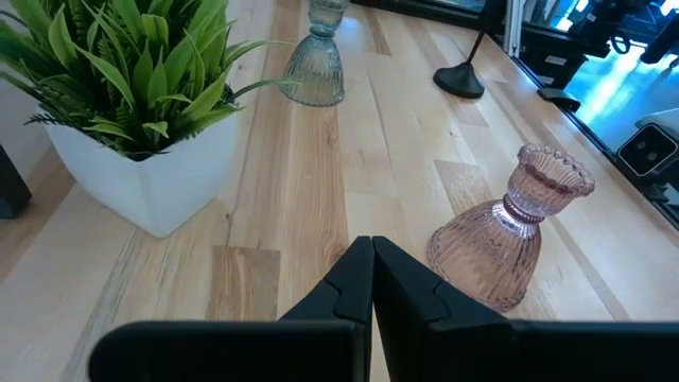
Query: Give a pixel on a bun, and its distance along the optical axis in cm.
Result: Not in this picture.
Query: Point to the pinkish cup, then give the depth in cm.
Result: (x=509, y=233), 20.3 centimetres
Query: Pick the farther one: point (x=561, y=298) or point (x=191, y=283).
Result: Point (x=561, y=298).
